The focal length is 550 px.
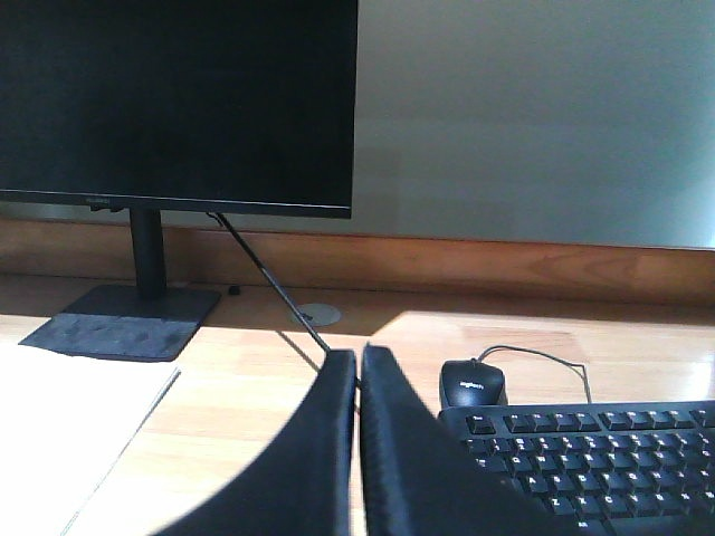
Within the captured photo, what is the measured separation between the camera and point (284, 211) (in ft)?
1.914

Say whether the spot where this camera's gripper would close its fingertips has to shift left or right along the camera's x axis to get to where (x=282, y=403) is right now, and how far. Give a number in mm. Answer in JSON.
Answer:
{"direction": "left", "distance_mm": 74}

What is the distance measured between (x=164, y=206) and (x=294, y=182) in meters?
0.141

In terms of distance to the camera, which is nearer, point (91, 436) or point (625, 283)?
point (91, 436)

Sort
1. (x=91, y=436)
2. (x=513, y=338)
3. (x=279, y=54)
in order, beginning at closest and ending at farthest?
(x=91, y=436), (x=279, y=54), (x=513, y=338)

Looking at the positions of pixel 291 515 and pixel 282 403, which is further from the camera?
pixel 282 403

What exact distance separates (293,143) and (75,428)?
0.328 meters

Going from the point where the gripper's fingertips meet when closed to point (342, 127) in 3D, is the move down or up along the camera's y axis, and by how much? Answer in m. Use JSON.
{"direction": "up", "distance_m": 0.152}

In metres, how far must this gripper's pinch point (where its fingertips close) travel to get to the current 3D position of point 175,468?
0.378

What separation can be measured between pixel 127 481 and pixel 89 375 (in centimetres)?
17.1

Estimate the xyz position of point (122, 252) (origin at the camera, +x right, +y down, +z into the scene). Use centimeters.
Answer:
(-33.8, 0.7, 79.3)

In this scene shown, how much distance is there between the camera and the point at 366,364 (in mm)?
106

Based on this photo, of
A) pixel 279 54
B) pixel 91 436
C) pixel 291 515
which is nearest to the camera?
pixel 291 515

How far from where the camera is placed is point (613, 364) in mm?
627

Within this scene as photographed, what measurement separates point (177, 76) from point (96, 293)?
33.9 centimetres

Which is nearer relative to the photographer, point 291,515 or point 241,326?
point 291,515

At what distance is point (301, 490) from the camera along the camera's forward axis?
0.067m

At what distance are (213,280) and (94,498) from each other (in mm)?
421

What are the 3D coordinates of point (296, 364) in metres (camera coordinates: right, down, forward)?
(-0.068, 0.127, 0.601)

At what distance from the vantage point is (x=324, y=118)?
559 millimetres

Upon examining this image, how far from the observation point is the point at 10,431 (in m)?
0.466

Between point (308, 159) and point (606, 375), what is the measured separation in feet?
1.294

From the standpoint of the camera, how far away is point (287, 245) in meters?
0.784

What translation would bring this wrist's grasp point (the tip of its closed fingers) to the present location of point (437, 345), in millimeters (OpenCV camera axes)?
(92, 86, 533)

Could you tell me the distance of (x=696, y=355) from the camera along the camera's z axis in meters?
0.650

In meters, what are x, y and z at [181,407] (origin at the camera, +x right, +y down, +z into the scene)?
(-0.166, 0.149, 0.519)

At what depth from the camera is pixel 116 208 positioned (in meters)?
0.595
